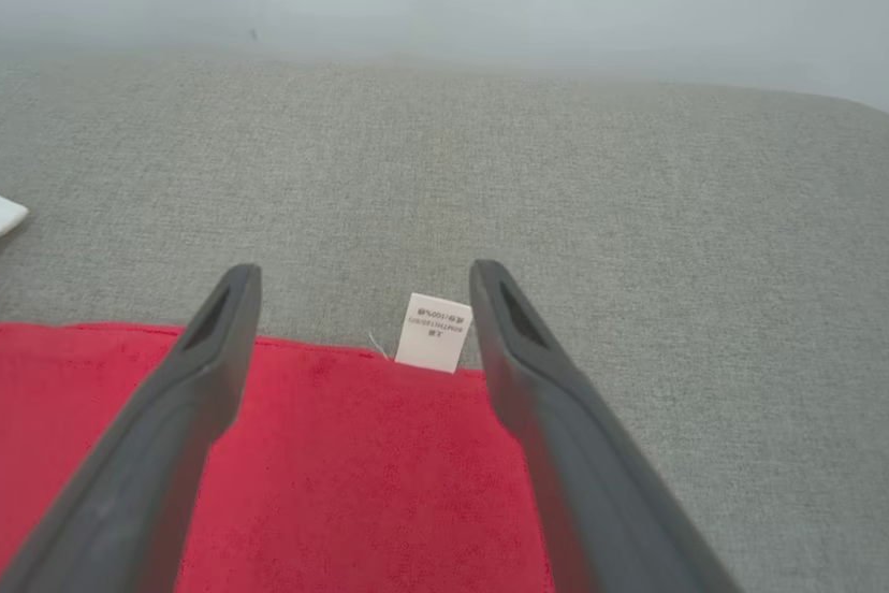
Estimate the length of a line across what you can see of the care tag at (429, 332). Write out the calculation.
True size ≈ 2.8 cm
Edges: (402, 326), (464, 341)
Size in pixels = sqrt((464 - 402)^2 + (341 - 326)^2) = 64 px
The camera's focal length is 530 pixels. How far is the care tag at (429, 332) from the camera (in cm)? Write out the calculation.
Distance = focal length * true size / size in pixels = 530 * 2.8 / 64 = 23.2 cm
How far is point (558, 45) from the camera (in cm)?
47.0
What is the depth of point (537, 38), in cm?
46.7
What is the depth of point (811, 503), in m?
0.199
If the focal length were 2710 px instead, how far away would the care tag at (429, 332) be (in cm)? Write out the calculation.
Distance = focal length * true size / size in pixels = 2710 * 2.8 / 64 = 118.6 cm
